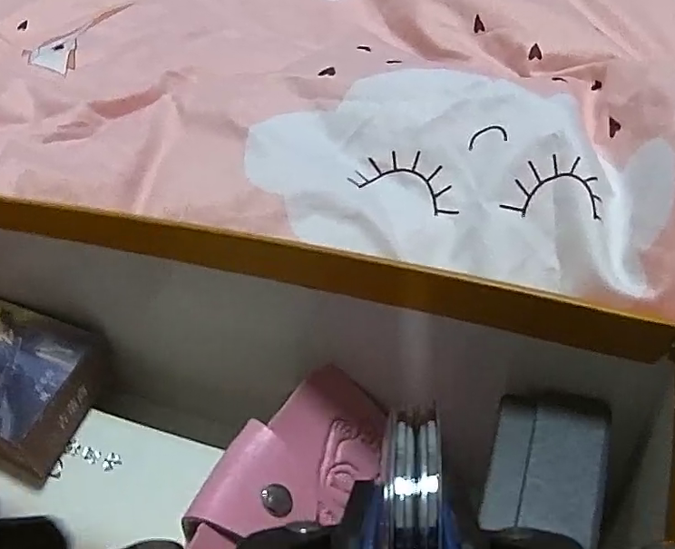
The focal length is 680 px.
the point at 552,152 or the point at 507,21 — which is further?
the point at 507,21

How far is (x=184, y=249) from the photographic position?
20.8cm

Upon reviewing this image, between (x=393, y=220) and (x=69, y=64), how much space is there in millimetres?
326

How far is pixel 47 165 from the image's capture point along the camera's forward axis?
0.377m

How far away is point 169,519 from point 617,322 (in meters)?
0.164

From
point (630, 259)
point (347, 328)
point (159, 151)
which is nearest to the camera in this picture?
point (347, 328)

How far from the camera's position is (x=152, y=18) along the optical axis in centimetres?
56.3

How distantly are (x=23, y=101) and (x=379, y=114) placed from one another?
0.274m

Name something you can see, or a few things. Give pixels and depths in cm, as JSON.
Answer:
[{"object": "box", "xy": [279, 250], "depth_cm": 19.5}, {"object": "round disc case", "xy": [415, 455], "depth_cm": 12.8}]

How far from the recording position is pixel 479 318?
185mm

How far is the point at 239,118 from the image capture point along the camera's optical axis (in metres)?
0.388

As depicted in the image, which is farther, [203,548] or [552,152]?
[552,152]

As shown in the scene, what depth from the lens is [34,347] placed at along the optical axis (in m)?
0.253

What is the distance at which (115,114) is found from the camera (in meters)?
0.436

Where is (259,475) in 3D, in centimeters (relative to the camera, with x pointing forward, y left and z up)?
(20.1, 2.4, -6.1)

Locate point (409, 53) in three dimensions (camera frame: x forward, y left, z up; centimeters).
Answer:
(51.3, -5.3, 17.5)

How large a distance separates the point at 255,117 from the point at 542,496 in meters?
0.283

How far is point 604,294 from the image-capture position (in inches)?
11.29
